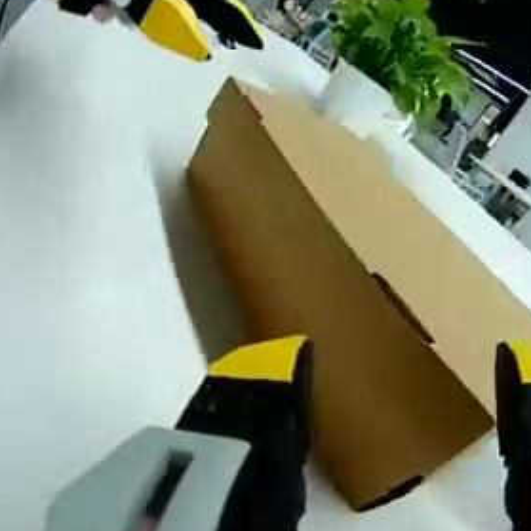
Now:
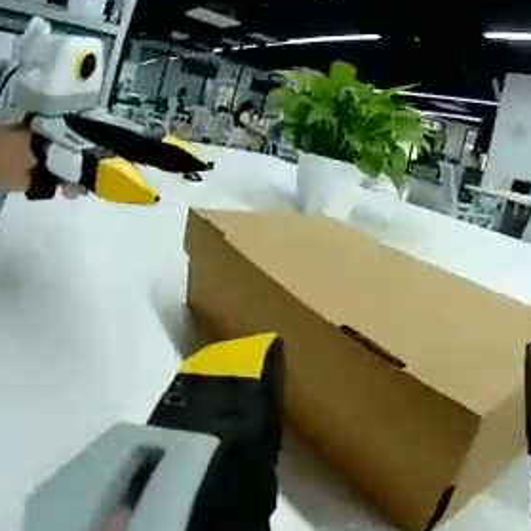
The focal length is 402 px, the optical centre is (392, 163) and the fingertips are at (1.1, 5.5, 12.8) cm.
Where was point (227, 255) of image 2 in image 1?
[256, 140]
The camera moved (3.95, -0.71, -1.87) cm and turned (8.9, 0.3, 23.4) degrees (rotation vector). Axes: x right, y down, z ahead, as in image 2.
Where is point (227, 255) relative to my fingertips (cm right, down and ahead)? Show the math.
Same point in image 1: (256, 140)
Lens distortion: too large to triangulate
Depth ≈ 26.2 cm
Right of the camera ≈ -11.7 cm
Down from the camera ≈ 6.5 cm
From the fingertips = (right, down, depth) - fingertips = (-11.7, 6.5, 26.2) - (1.1, 5.5, 12.8) = (-12.8, 1.0, 13.4) cm
Between the fingers? no
